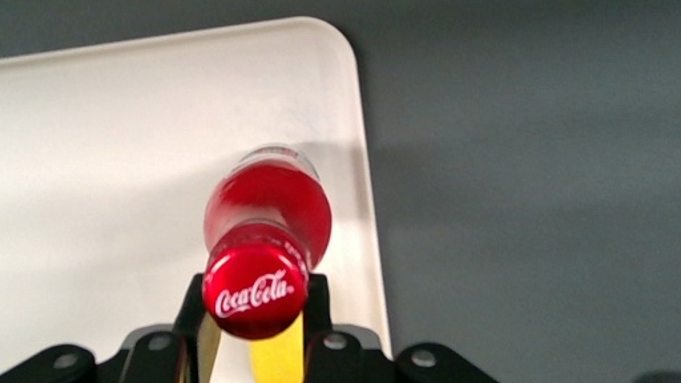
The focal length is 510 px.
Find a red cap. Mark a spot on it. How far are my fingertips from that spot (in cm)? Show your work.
Where the fingertips would meet: at (253, 303), depth ≈ 15.5 cm
Red cap: at (257, 273), depth ≈ 12.8 cm
Ahead = object depth - fingertip depth = 12.8 - 15.5 = -2.7 cm
Right of the fingertips ≈ 0.3 cm
Down from the fingertips ≈ -1.7 cm
Total distance = √(ahead² + right² + down²) = √((-2.7)² + 0.3² + (-1.7)²) = 3.2 cm
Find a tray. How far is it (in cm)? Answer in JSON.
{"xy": [32, 189], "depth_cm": 35.1}
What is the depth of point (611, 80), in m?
0.332
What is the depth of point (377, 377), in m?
0.102
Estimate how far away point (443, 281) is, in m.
0.346
